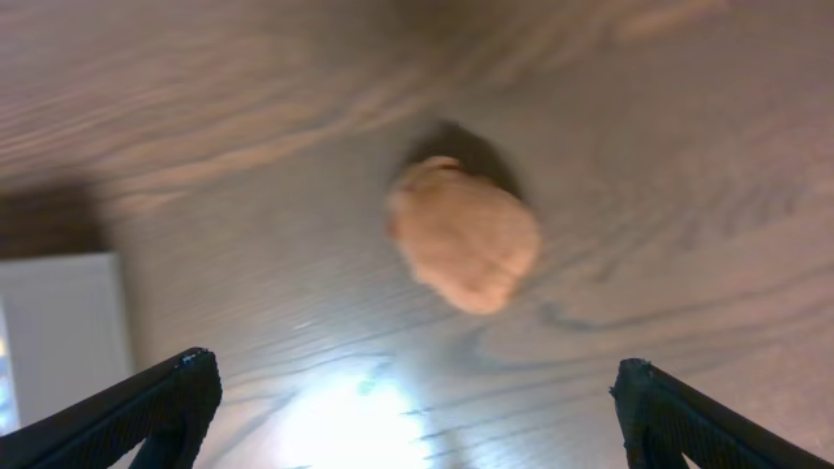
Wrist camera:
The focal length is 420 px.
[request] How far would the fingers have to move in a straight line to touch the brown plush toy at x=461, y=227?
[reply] 17.3 centimeters
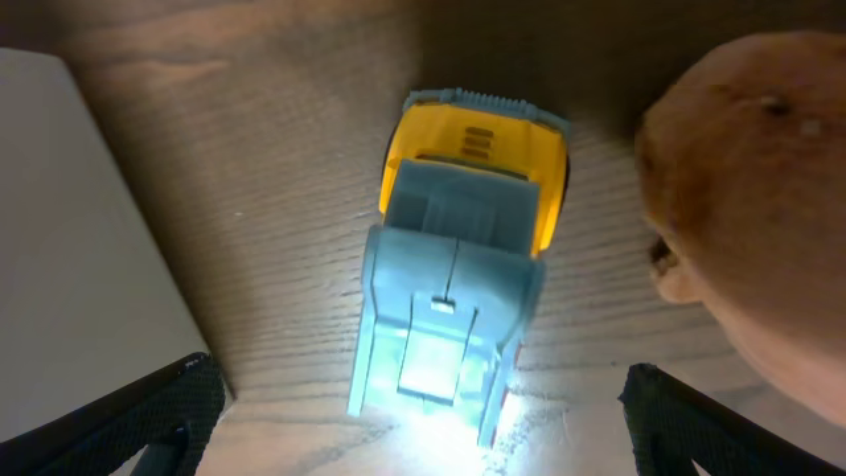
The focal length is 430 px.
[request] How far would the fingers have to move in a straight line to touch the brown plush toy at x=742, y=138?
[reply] 9.9 centimeters
